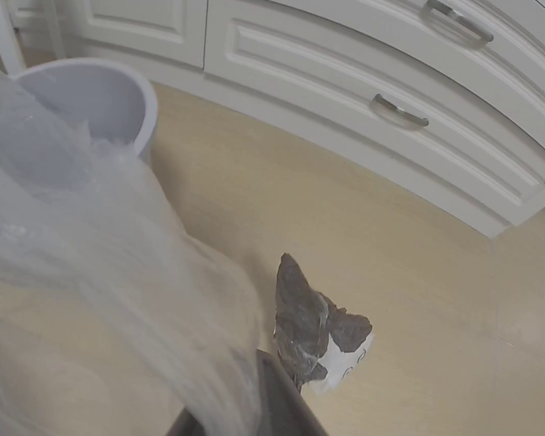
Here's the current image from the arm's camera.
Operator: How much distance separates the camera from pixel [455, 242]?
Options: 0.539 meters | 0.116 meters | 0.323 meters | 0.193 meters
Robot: 0.539 meters
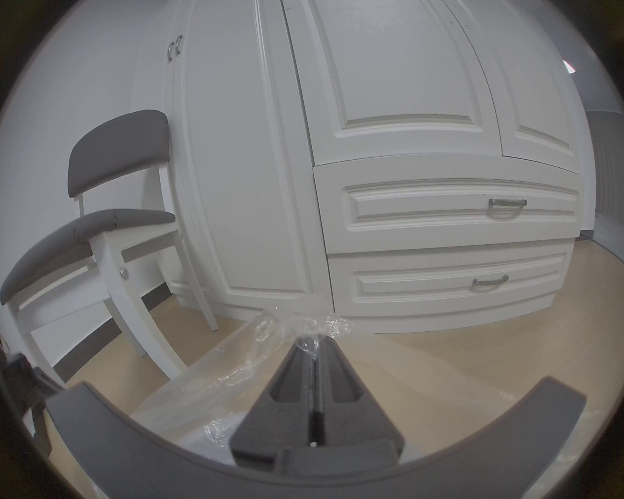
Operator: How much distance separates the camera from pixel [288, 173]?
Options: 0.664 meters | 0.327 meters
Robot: 0.327 meters
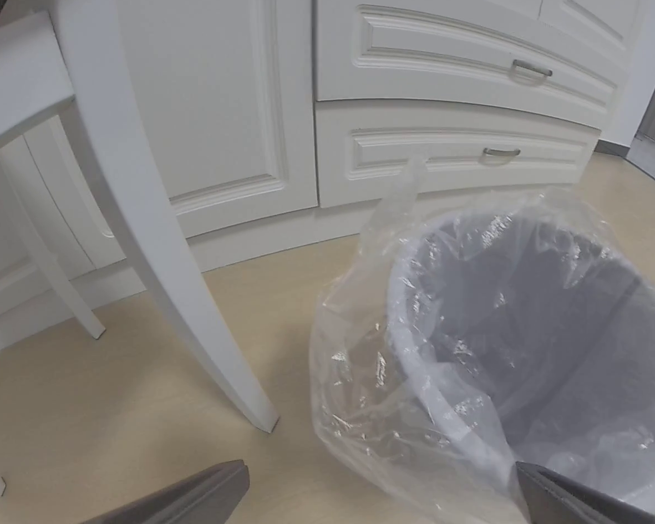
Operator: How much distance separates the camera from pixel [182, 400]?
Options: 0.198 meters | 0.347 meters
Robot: 0.347 meters
